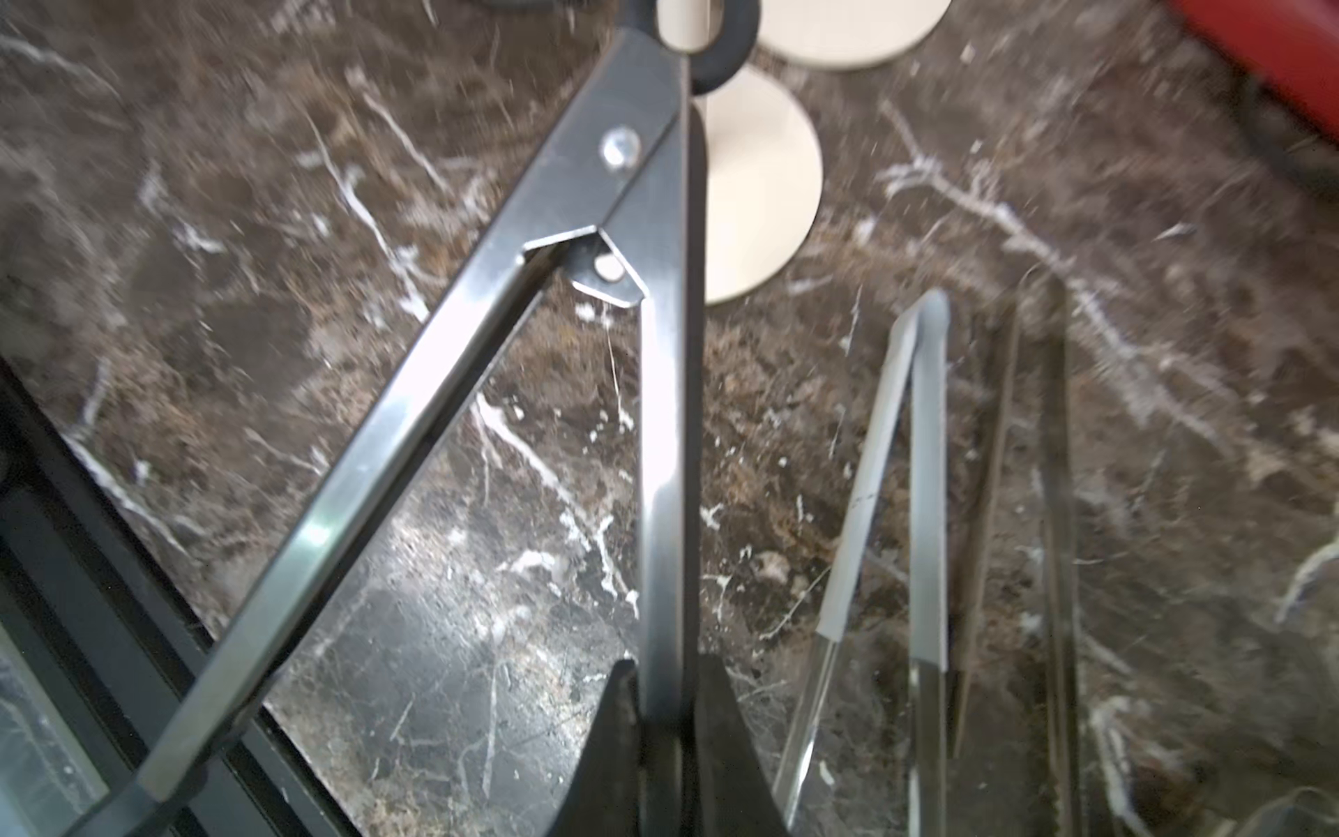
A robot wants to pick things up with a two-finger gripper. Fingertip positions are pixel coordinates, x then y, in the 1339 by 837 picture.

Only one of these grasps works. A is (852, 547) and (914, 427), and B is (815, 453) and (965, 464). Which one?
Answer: B

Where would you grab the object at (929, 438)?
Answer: [[817, 482], [952, 490]]

